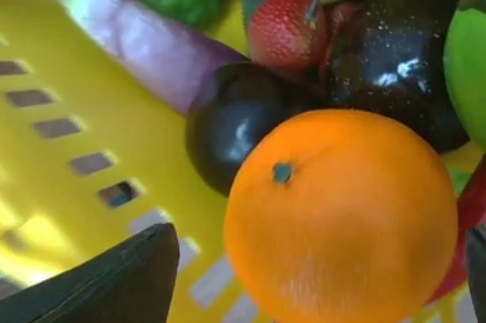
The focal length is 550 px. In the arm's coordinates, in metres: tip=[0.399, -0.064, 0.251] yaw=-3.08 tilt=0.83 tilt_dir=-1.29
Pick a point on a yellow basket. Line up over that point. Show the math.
Yellow basket: at (10, 94)
Where the gripper would land: (318, 235)
Gap right in the image: about -0.115 m
Gap up in the image: about 0.041 m
Image right, in the arm's axes = (cos(yaw), sin(yaw)) = (cos(-3.08), sin(-3.08)) = (-0.998, -0.062)
Image up, in the arm's axes = (-sin(yaw), cos(yaw)) = (0.062, -0.998)
Move = gap right * image right + gap up * image up = -0.115 * (-0.998, -0.062) + 0.041 * (0.062, -0.998) = (0.117, -0.034) m
Target = tip + move = (0.399, -0.064) + (0.117, -0.034) = (0.516, -0.098) m
Length of the move = sqrt(0.117^2 + (-0.034)^2) = 0.122 m
Lined up before moving (within 0.02 m)? 0.122 >= 0.02, so no
